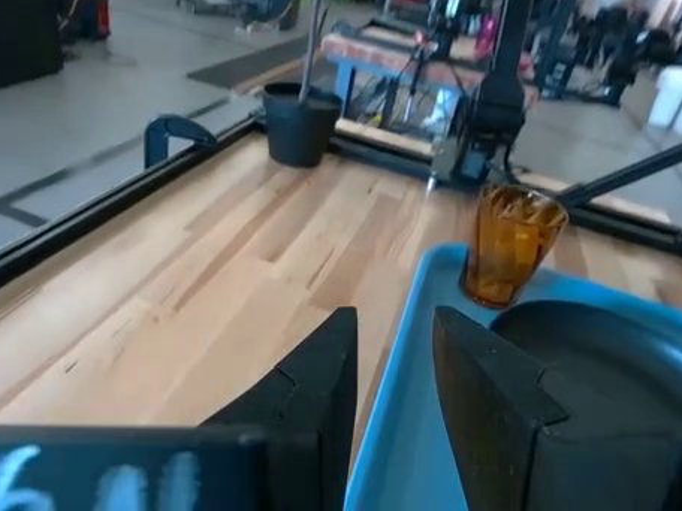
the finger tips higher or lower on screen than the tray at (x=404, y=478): higher
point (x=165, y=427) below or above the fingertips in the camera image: below
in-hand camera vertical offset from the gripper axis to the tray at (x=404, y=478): 20.8 centimeters down
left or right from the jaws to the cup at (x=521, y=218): right
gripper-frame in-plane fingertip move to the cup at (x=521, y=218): 14.9 centimeters right / 8.0 centimeters down
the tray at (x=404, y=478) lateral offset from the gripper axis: 2.2 centimeters right
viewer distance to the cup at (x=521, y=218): 47.0 centimeters
